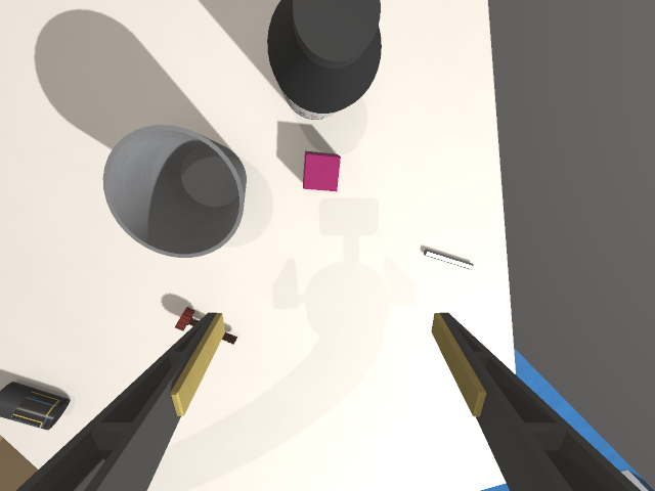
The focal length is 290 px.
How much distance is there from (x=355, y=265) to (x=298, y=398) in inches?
8.00

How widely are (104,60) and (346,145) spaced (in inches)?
8.27

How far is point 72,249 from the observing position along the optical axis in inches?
11.51

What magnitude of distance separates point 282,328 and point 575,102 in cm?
46.7

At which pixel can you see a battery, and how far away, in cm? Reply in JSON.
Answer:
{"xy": [31, 405], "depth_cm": 32.6}

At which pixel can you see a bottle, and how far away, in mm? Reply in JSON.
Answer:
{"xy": [328, 46], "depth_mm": 103}

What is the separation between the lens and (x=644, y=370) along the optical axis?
401mm

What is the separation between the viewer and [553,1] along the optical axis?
0.366 metres

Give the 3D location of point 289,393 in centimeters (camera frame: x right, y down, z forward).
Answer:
(-5.0, 19.3, 38.4)

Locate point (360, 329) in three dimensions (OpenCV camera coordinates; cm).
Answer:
(4.0, 10.2, 35.7)

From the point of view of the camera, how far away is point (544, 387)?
4.448ft

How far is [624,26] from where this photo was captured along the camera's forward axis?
0.987 ft

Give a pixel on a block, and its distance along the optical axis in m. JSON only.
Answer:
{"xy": [320, 171], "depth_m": 0.256}

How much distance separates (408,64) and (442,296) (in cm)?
24.6

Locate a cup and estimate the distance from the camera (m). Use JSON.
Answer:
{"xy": [175, 190], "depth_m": 0.262}

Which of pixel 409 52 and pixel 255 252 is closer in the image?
pixel 409 52

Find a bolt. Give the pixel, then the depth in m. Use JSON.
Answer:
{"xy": [188, 320], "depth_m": 0.309}

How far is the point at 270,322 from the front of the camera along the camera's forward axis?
343mm

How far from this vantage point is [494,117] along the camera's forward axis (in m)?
0.281

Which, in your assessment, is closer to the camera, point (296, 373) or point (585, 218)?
point (296, 373)

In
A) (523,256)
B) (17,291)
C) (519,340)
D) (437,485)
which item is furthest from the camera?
(519,340)

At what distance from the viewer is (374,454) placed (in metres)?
0.443
